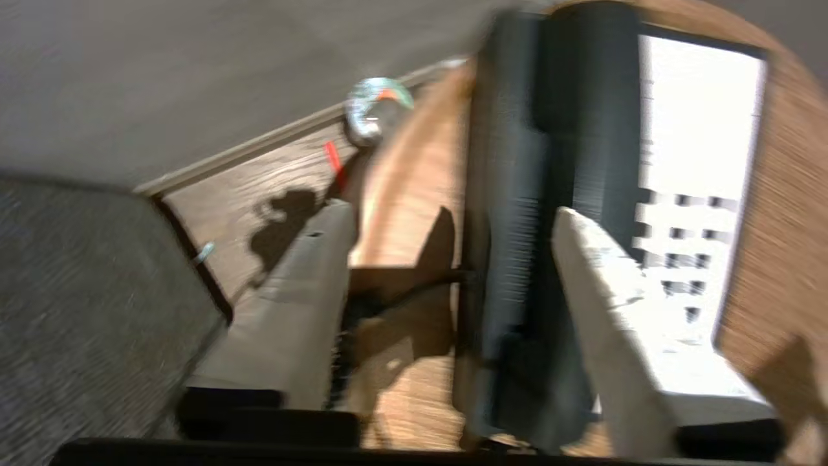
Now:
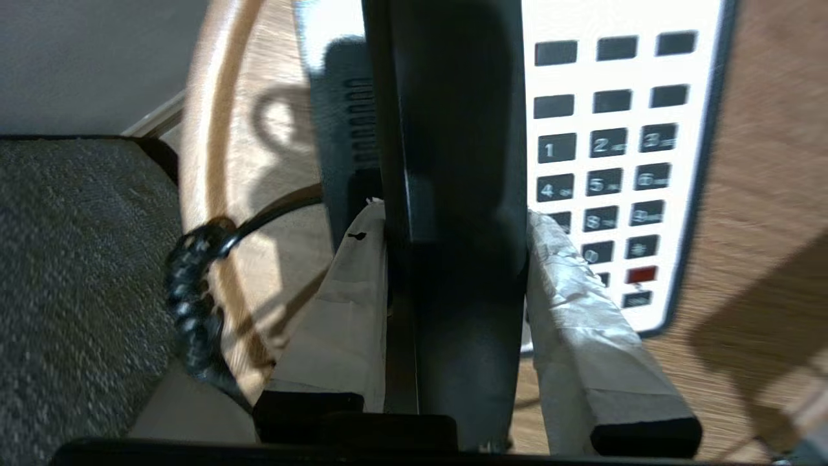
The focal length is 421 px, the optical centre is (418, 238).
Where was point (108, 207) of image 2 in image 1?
[134, 261]
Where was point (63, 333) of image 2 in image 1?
[107, 380]
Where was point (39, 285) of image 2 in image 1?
[89, 330]
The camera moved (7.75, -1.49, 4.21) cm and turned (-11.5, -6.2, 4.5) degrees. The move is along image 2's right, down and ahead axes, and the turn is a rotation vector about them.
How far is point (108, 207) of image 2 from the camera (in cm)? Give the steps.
Same point in image 1: (134, 261)
Lens distortion: small
Without the rotation = (134, 261) rotated by (11.5, 6.2, -4.5) degrees = (194, 197)
Disparity in x = 194 - 108 = 86 px
Pixels from centre = 194 - 418 = -224 px
Depth = (focal length × move right - pixels from centre × move ahead) / disparity = (421 × 7.75 - (-224) × 4.21) / 86 = (3262.75 - (-943.04)) / 86 = 4205.79 / 86 = 48.9 cm
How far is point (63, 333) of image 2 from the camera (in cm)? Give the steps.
Same point in image 1: (107, 380)
Lens distortion: small
Without the rotation = (107, 380) rotated by (11.5, 6.2, -4.5) degrees = (192, 304)
Disparity in x = 192 - 63 = 129 px
Pixels from centre = 192 - 418 = -226 px
Depth = (focal length × move right - pixels from centre × move ahead) / disparity = (421 × 7.75 - (-226) × 4.21) / 129 = (3262.75 - (-951.46)) / 129 = 4214.21 / 129 = 32.7 cm
